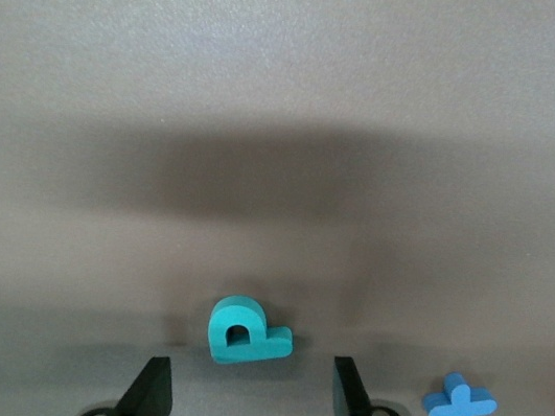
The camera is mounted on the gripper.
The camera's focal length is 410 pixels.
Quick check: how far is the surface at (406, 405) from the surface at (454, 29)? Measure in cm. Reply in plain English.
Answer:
Close to 15.1 cm.
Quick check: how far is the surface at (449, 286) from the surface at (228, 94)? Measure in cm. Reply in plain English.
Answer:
Close to 11.1 cm.
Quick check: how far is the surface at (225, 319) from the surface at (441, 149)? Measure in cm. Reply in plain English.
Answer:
Close to 9.8 cm.
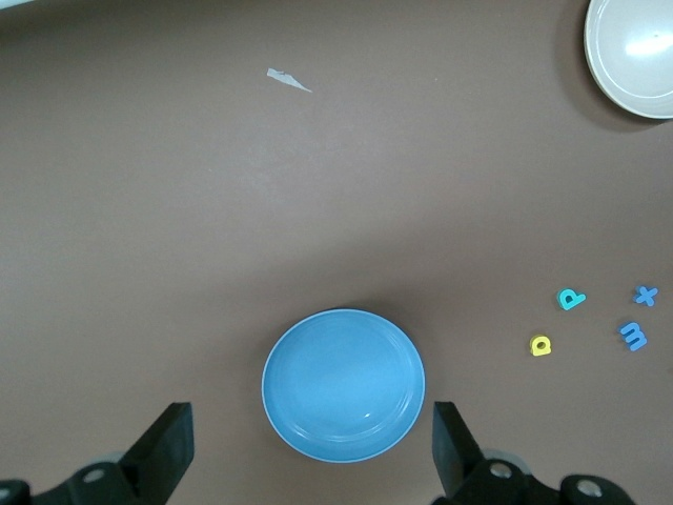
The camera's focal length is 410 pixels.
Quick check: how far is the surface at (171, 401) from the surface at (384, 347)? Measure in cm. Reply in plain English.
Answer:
Close to 27.4 cm.
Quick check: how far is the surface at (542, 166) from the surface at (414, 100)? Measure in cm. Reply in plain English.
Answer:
Close to 17.5 cm.
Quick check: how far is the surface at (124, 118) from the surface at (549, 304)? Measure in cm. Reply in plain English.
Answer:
Close to 56.0 cm.
